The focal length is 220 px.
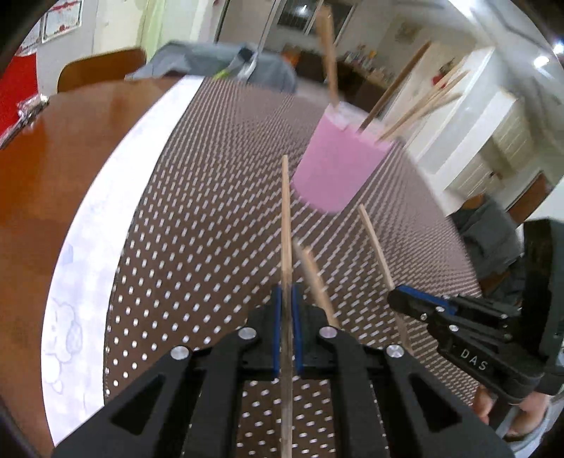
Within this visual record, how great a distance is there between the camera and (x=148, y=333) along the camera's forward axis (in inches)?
5.45

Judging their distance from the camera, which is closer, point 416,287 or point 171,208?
point 171,208

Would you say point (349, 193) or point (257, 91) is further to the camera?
point (257, 91)

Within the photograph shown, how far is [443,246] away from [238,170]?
15.76 inches

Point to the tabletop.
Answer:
[53, 169]

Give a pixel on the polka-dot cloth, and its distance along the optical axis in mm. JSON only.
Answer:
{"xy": [197, 218], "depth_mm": 215}

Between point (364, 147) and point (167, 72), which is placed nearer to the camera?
point (364, 147)

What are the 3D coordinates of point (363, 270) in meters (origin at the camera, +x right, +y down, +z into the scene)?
(0.095, 0.042, 0.246)

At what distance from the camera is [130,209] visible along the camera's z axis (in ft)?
0.63

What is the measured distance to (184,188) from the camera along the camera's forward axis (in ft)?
0.76

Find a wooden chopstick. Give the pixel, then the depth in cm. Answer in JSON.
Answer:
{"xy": [286, 226], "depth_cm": 16.0}

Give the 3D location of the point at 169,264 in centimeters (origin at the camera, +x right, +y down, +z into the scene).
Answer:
(-10.5, 2.7, 17.8)

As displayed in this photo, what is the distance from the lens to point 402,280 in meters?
0.26

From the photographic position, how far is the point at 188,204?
0.22 metres

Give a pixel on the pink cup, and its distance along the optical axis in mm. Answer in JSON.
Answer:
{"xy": [338, 169], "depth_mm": 212}

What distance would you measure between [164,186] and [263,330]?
0.21 metres

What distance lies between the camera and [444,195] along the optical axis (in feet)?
8.40

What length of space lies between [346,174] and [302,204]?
7.7 centimetres

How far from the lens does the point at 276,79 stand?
51.3cm

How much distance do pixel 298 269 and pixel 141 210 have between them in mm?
180

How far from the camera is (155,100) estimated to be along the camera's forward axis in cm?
31.4
